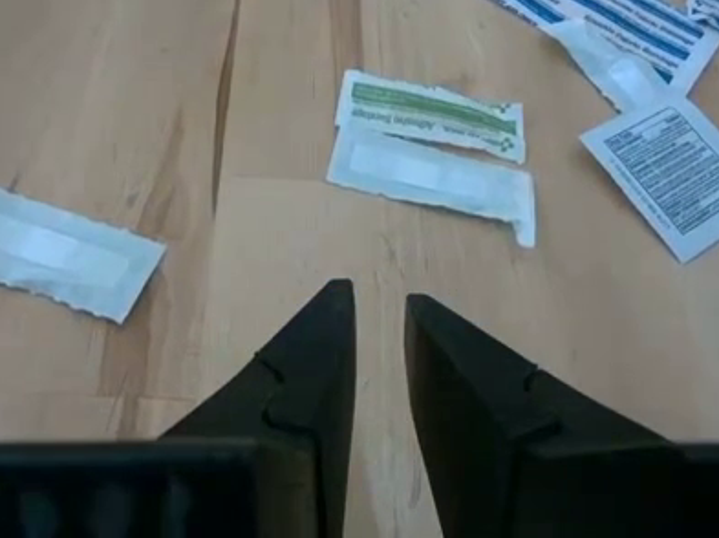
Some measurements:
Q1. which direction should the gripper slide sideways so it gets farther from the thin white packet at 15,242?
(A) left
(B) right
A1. B

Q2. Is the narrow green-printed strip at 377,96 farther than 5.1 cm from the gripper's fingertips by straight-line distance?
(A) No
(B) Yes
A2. B

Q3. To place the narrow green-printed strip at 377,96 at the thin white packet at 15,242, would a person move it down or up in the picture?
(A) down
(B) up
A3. A

